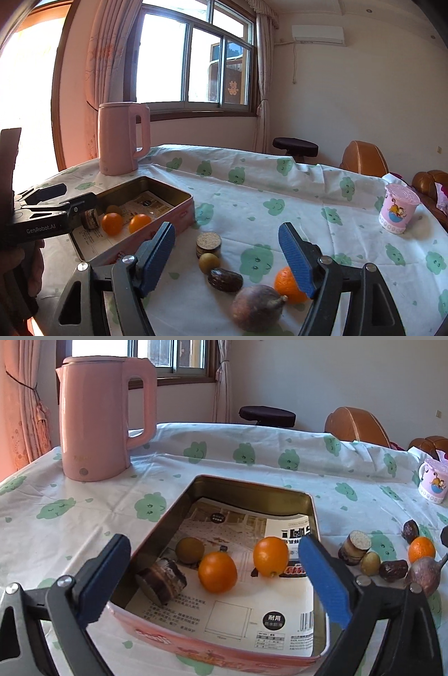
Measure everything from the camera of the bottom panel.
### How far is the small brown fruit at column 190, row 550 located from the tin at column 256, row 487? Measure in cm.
About 11.9 centimeters apart.

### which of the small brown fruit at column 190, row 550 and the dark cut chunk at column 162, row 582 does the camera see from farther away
The small brown fruit is further.

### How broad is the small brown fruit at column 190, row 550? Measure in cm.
About 2.8 centimeters, judging by the image.

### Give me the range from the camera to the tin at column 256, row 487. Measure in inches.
I'd say 10.4 inches.

